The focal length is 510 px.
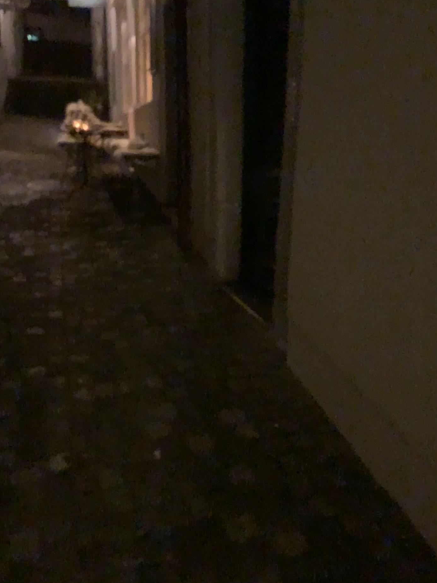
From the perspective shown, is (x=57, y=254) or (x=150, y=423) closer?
(x=150, y=423)

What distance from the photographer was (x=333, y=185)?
6.45 ft

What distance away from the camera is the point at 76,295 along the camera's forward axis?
10.9ft

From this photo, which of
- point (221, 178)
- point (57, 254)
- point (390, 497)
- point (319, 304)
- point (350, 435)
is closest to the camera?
point (390, 497)

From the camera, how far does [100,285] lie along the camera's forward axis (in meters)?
3.49

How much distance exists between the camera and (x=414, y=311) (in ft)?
5.06

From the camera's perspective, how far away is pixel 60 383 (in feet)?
7.70

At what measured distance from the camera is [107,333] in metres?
2.84

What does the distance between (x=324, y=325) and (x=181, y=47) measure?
9.85 ft

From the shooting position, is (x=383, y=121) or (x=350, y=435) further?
(x=350, y=435)

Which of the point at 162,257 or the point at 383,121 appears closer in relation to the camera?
the point at 383,121

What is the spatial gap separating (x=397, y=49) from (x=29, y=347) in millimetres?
2122

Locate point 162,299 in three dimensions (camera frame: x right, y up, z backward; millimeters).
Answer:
(-360, -53, -3296)

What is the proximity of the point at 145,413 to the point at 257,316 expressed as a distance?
1085 millimetres

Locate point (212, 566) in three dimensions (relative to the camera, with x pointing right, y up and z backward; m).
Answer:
(-0.02, -0.79, -1.48)

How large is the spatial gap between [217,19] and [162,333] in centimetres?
207

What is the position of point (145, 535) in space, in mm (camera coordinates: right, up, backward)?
(-223, -745, -1579)

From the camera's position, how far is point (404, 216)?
156 centimetres

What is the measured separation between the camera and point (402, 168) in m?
1.55

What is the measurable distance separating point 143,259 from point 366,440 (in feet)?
8.42

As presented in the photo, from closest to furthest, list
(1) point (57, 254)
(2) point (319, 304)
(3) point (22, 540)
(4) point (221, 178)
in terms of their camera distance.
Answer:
1. (3) point (22, 540)
2. (2) point (319, 304)
3. (4) point (221, 178)
4. (1) point (57, 254)

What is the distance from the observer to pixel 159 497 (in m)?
1.71

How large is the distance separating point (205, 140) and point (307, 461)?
257 cm
